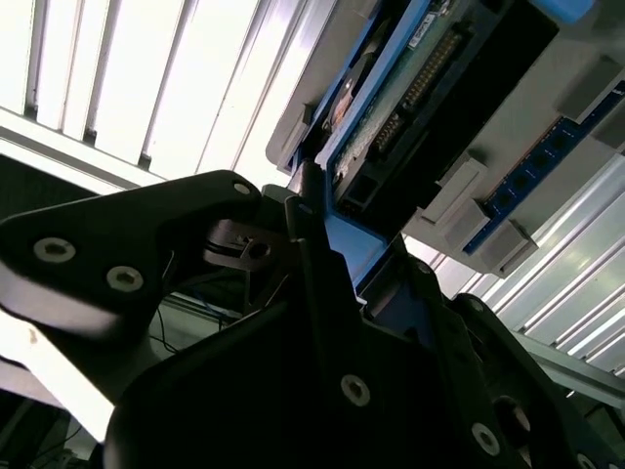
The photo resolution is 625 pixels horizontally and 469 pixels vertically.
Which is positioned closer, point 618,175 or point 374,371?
point 374,371

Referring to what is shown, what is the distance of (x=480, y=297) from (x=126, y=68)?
325 mm

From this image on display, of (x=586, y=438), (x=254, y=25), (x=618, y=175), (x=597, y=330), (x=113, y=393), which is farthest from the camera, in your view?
(x=597, y=330)

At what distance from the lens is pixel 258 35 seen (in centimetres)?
23.5

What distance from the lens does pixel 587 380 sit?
38.9 centimetres

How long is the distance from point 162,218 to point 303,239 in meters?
0.03

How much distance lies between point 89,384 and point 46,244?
0.083 feet

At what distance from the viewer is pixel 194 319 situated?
130.2 cm

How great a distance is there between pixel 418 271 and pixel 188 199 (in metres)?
0.07

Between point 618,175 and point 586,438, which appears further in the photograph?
point 618,175

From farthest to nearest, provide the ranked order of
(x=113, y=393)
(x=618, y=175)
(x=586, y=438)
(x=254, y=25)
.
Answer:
(x=618, y=175), (x=254, y=25), (x=586, y=438), (x=113, y=393)

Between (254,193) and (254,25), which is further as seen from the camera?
(254,25)

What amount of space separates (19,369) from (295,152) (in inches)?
7.70

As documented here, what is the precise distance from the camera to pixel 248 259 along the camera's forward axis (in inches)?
4.23

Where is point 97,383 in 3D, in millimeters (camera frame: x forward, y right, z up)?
(62, -35, -24)

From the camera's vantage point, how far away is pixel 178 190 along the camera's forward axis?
0.10 meters

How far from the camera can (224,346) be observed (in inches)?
2.74

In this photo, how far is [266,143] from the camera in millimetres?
271

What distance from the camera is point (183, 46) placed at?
0.785 ft

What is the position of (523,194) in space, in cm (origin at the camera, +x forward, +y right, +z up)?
(25.0, 13.9, 2.4)

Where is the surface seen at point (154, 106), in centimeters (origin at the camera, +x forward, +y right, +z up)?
(26.0, -10.6, 8.5)

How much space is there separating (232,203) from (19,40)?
0.24 meters

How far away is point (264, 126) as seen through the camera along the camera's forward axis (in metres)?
0.27
